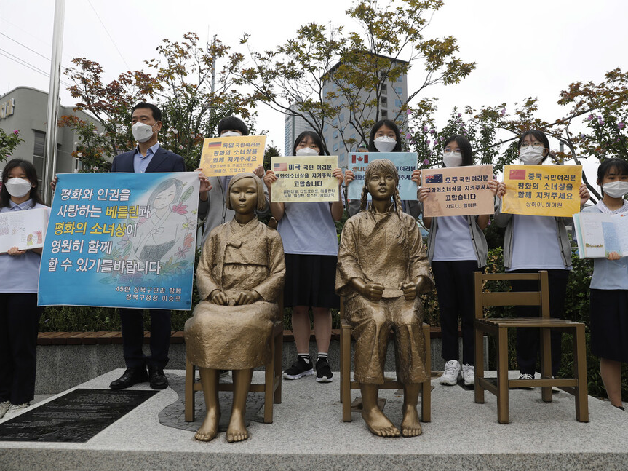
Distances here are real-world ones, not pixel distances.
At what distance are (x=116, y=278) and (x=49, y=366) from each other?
236 centimetres

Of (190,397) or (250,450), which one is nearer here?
(250,450)

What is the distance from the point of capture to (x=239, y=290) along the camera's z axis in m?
3.55

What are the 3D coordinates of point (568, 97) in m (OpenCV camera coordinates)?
(5.83, -3.17, 10.33)

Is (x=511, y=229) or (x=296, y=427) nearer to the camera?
(x=296, y=427)

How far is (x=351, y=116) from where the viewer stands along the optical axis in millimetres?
10420

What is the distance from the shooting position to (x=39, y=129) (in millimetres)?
24902

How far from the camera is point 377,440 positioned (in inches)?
122

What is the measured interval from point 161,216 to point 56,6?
32.6 feet

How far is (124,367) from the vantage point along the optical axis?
570cm

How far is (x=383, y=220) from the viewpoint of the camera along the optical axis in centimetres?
371

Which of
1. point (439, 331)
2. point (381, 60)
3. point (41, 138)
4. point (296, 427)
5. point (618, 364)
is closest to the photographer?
point (296, 427)

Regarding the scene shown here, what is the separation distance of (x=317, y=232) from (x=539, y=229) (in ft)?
6.92

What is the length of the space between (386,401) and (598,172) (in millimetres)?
2900

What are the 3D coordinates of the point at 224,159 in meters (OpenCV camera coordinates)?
(-0.84, -0.72, 4.29)

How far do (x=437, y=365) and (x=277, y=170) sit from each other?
3448 mm

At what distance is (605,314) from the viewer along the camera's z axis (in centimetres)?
400

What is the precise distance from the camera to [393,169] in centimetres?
364

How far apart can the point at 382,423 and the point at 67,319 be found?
498 cm

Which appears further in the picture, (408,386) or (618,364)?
(618,364)

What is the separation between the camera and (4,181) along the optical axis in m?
4.36

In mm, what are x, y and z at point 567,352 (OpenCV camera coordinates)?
(3298, 1521, 5859)

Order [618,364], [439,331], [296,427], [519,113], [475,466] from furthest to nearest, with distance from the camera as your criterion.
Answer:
[519,113], [439,331], [618,364], [296,427], [475,466]
